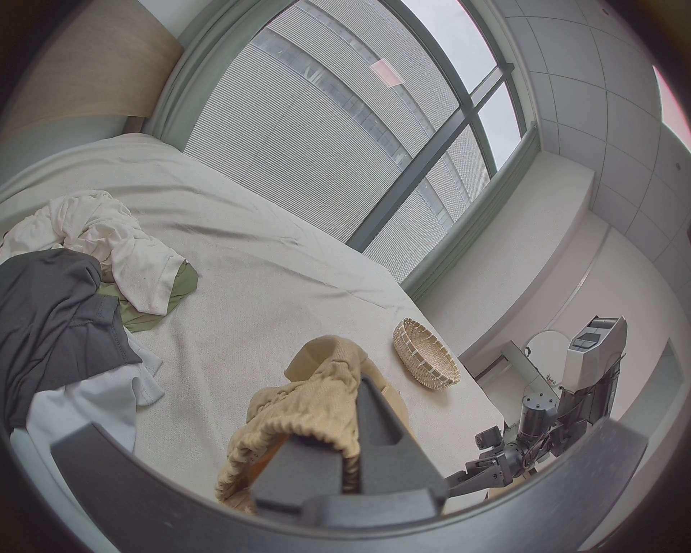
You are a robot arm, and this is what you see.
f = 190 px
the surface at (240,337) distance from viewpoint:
10 in
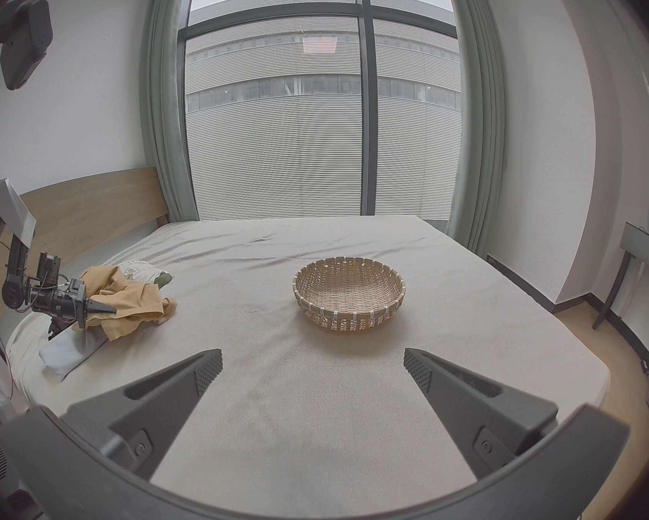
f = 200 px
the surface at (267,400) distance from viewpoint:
11 in
